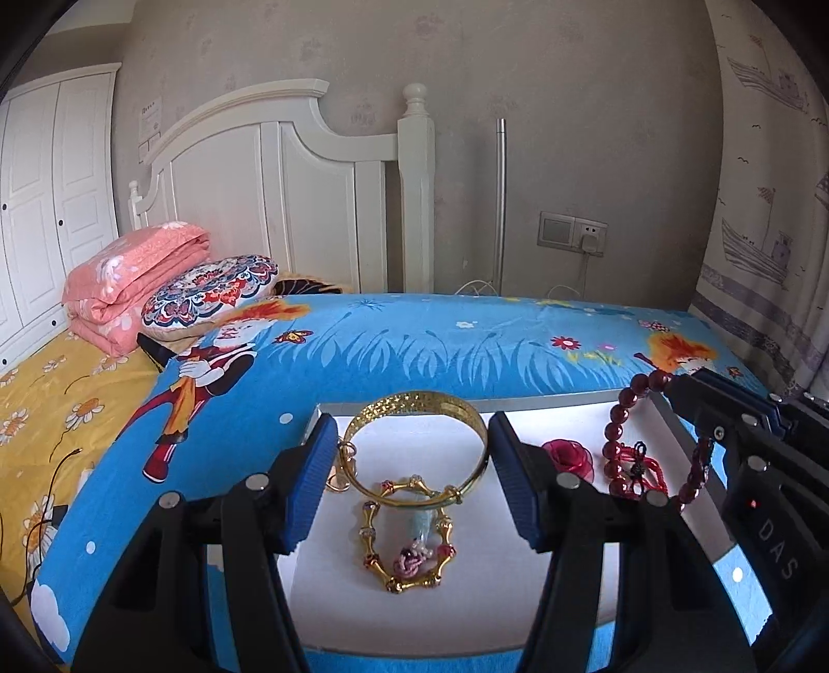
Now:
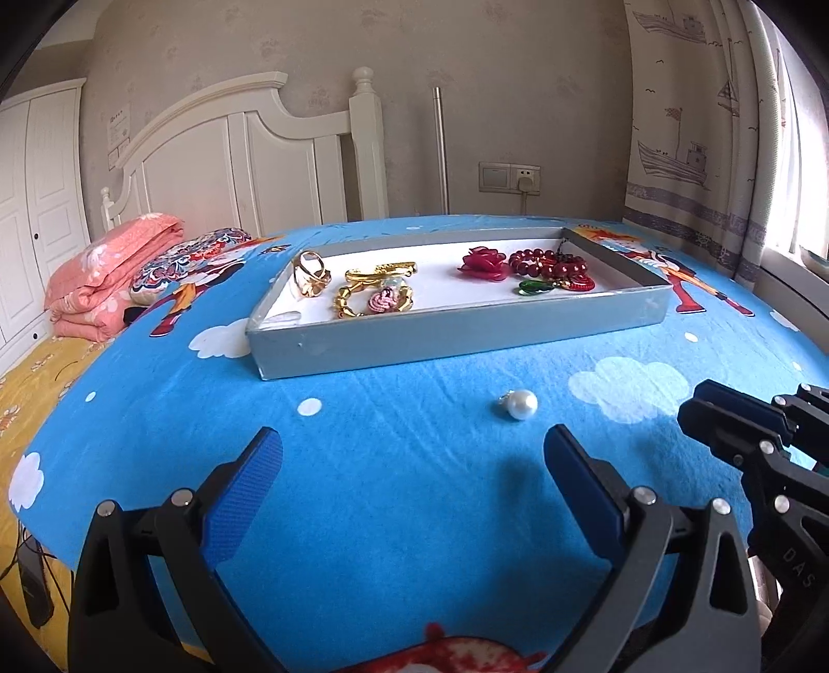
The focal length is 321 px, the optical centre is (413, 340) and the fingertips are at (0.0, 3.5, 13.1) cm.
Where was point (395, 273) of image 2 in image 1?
[436, 503]
